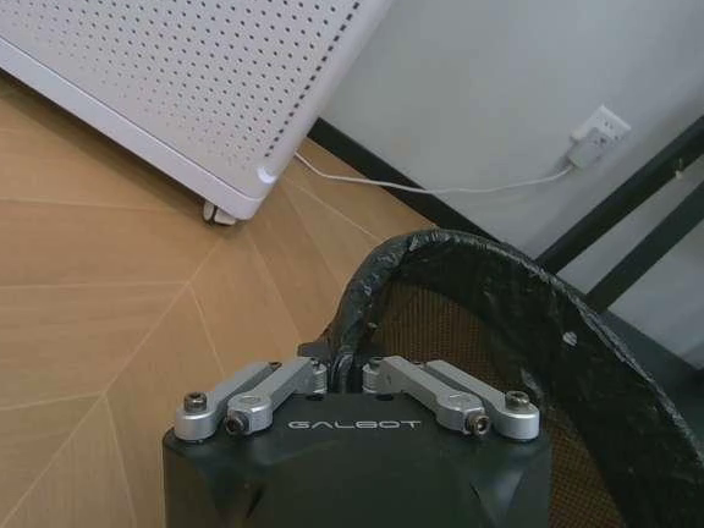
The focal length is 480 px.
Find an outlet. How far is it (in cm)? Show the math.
Position in the image: (604, 130)
Opposite edges: (582, 124), (606, 150)
Size in pixels = √((606 − 582)² + (150 − 124)²) = 35 px
Physical size ≈ 7.5 cm
Distance = focal length × physical size / size in pixels = 480 × 7.5 / 35 = 102.9 cm
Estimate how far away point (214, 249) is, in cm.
74.2
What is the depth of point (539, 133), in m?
1.07
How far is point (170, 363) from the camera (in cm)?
56.6
